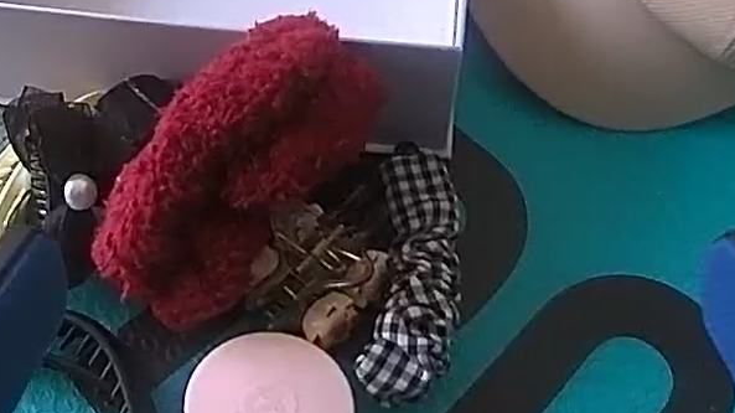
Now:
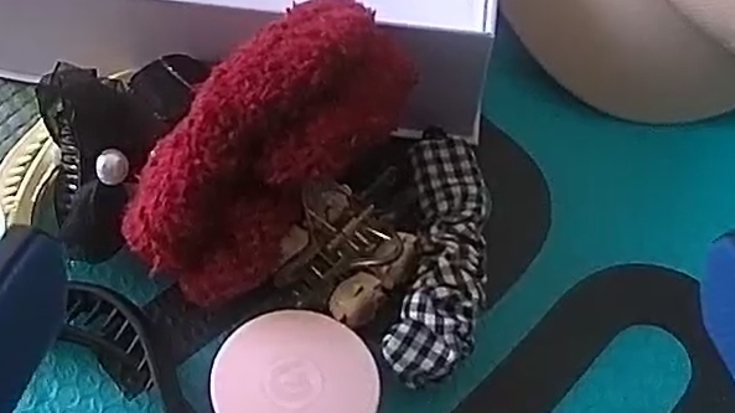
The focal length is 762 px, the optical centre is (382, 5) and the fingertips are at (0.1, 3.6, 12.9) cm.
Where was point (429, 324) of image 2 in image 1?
[402, 344]
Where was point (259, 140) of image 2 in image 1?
[224, 165]
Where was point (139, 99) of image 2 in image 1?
[107, 122]
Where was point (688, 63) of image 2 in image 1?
[665, 69]
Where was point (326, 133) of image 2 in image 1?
[290, 156]
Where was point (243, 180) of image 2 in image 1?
[209, 205]
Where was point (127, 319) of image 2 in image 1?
[99, 344]
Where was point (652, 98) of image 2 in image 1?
[629, 105]
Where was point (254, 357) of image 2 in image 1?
[228, 381]
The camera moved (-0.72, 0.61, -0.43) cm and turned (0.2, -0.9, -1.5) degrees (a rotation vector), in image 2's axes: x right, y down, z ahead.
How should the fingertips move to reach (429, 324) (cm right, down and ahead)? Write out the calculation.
Same point in image 1: (402, 344)
Lens distortion: large, but it has little effect on this depth
Without the rotation = (402, 344) rotated by (-0.2, 0.9, 1.5) degrees = (405, 348)
Parallax in x = 405 - 429 = -24 px
Pixels from centre = 405 - 382 = 23 px
Depth = (focal length · move right - pixels from centre · move ahead) / parallax = (762 · (-0.72) - 23 · (-0.43)) / (-24) = (-548.64 - (-9.89)) / (-24) = -538.75 / (-24) = 22.4 cm
Right of the camera ≈ 1.5 cm
Down from the camera ≈ 10.0 cm
From the fingertips = (right, down, depth) - fingertips = (1.5, 10.0, 22.4) - (0.1, 3.6, 12.9) = (1.4, 6.4, 9.5) cm
Between the fingers? no
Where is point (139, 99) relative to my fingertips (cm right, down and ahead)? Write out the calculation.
Same point in image 1: (107, 122)
Lens distortion: too large to triangulate
Depth ≈ 25.3 cm
Right of the camera ≈ -8.4 cm
Down from the camera ≈ 3.3 cm
From the fingertips = (right, down, depth) - fingertips = (-8.4, 3.3, 25.3) - (0.1, 3.6, 12.9) = (-8.5, -0.3, 12.4) cm
Between the fingers? no
